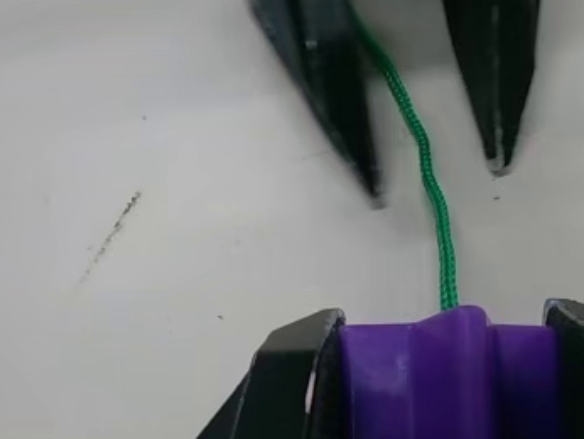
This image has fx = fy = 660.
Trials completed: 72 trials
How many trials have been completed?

72 trials

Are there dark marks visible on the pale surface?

Yes, there are dark marks.

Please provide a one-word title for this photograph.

Gripper

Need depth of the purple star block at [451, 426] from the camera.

The estimated depth of the purple star block at [451, 426] from the camera is 79mm.

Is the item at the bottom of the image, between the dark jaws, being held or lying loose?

It appears to be held between the two dark jaws.

